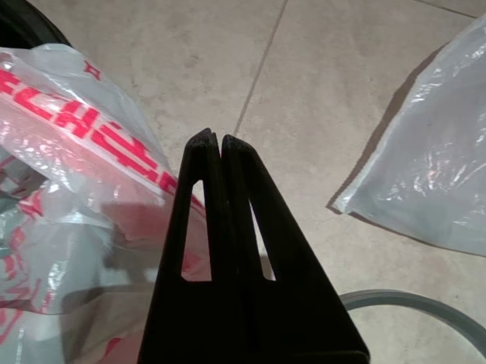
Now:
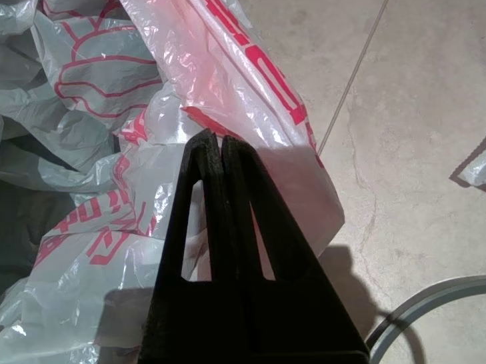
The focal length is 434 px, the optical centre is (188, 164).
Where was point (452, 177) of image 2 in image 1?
[327, 206]
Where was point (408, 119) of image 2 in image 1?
[290, 154]
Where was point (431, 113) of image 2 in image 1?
[308, 149]
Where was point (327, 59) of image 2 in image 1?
[218, 100]
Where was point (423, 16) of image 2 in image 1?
[298, 63]
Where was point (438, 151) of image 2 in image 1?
[315, 182]
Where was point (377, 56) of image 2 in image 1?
[262, 98]
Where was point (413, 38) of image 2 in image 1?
[291, 82]
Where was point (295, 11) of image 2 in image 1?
[187, 55]
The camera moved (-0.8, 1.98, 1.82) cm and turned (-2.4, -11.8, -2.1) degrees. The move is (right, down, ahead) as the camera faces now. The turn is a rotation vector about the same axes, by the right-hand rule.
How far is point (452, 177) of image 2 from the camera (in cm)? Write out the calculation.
Match in image 1: (327, 206)
Lens distortion: small
Without the rotation = (327, 206) rotated by (2.4, 11.8, 2.1) degrees = (432, 198)
Disparity in y = 198 − 177 = 21 px
Pixels from centre = 198 − 164 = 34 px
Depth = (focal length × move down − pixels from centre × move ahead) / disparity = (434 × 1.98 − 34 × 1.82) / 21 = (859.32 − 61.88) / 21 = 797.44 / 21 = 38.0 cm
